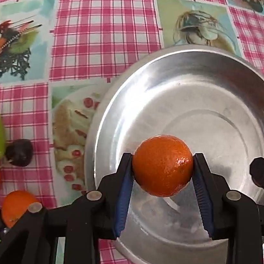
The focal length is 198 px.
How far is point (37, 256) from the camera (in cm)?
4.1
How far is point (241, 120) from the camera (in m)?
0.220
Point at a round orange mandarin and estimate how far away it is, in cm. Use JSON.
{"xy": [163, 166], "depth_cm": 9.9}
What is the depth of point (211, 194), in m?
0.079
